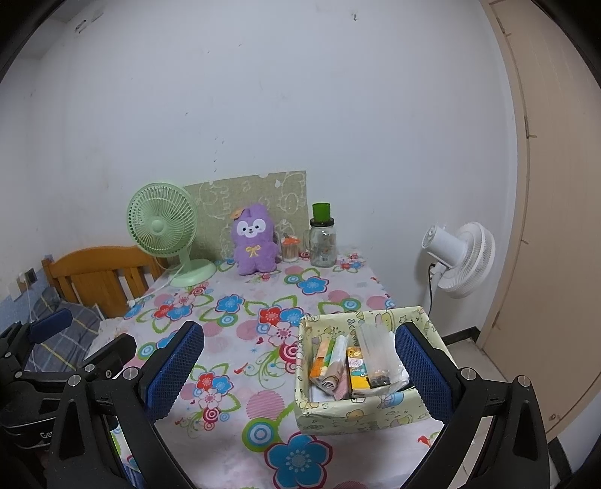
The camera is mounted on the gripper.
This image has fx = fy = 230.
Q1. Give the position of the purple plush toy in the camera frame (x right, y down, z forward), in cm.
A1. [-12.7, -1.7, 67.9]

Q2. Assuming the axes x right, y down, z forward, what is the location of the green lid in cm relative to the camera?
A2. [6.7, -14.1, 64.2]

